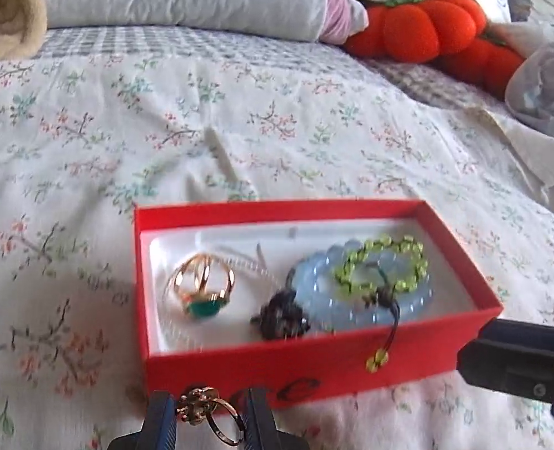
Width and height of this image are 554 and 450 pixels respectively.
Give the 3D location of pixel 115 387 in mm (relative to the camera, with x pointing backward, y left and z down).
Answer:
(-178, 78, 79)

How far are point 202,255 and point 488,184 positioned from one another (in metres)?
0.447

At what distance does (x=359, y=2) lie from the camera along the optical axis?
785 mm

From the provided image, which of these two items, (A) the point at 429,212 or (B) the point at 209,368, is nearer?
(B) the point at 209,368

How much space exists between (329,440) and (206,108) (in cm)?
37.5

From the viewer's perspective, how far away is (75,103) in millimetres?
407

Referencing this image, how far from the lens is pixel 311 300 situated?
0.195m

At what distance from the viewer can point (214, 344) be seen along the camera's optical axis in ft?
0.566

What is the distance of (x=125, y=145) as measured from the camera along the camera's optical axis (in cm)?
39.4

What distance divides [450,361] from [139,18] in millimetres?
742

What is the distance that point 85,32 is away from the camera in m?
0.609

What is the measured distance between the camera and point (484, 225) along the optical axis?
376 mm

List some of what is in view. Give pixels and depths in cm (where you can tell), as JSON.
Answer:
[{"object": "red box", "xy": [324, 372], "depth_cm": 17.5}, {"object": "dark ring", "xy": [280, 320]}, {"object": "green stone", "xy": [204, 283], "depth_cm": 17.9}, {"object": "orange pumpkin plush", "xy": [429, 27], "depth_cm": 76.1}, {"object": "green bead bracelet", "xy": [379, 263]}, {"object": "small gold ring", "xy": [209, 414]}]

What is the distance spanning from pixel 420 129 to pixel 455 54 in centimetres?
43.2

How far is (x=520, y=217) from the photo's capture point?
407 mm

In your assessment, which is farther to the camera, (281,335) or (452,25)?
(452,25)

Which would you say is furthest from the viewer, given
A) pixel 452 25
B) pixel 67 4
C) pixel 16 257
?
pixel 452 25

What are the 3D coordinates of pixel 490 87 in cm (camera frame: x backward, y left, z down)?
(-79.6, -48.2, -32.0)
